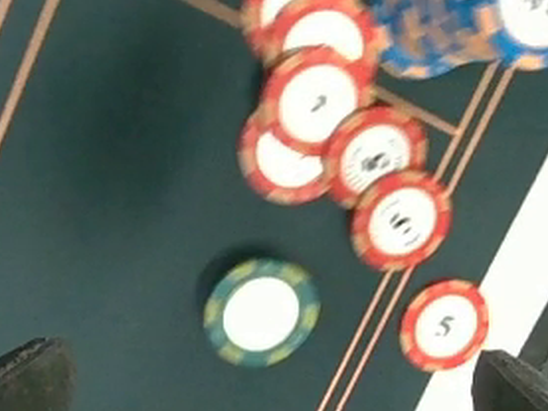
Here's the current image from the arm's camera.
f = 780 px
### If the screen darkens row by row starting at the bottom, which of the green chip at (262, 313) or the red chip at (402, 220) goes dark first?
The green chip.

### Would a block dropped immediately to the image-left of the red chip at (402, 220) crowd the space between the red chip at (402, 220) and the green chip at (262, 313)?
Yes.

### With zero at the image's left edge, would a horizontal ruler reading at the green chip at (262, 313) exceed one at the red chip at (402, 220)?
No.

